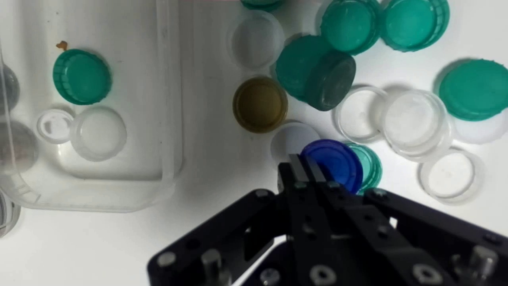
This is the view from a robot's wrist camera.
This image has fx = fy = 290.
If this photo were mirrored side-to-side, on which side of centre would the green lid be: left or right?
right
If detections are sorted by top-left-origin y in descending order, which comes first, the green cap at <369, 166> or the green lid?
the green cap
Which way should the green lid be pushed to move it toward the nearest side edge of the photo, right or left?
left
